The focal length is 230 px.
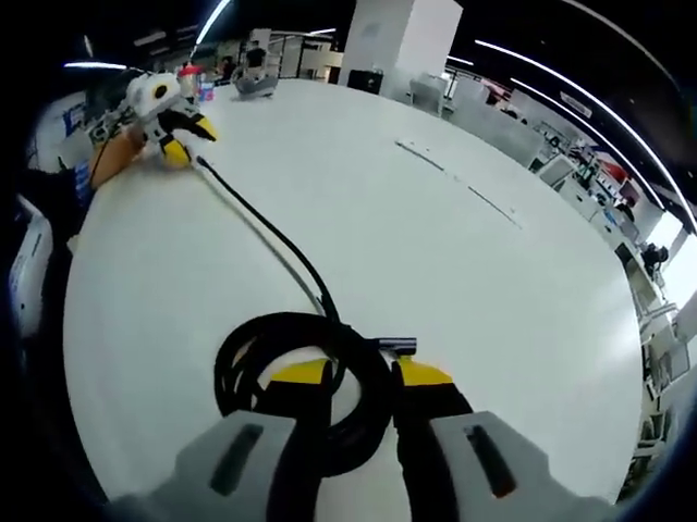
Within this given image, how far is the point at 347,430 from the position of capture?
0.10 meters

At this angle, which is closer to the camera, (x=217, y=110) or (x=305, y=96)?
(x=217, y=110)

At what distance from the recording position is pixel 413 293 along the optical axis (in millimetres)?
176

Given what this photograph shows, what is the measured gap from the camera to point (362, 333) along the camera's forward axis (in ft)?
0.48

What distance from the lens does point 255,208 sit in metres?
0.21

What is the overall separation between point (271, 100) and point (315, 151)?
546 millimetres

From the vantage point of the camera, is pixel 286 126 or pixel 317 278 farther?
pixel 286 126

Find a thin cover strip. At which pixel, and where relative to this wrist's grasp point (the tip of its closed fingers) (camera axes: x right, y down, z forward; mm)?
(457, 179), offset (156, -201, 229)

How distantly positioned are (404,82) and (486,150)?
8.267 ft

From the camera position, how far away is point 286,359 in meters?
0.12

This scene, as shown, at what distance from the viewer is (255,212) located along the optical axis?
19.8 centimetres

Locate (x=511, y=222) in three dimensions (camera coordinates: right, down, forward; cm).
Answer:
(23.8, -6.5, 30.6)

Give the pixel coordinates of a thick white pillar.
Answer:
(388, 37)

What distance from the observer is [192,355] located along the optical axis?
0.11 m

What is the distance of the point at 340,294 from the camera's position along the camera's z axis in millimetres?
163

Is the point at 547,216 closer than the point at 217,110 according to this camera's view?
Yes

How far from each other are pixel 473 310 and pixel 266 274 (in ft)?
0.55

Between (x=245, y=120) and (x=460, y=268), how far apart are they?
0.55 meters

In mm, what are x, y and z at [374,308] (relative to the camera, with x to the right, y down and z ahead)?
(9, 32, 160)
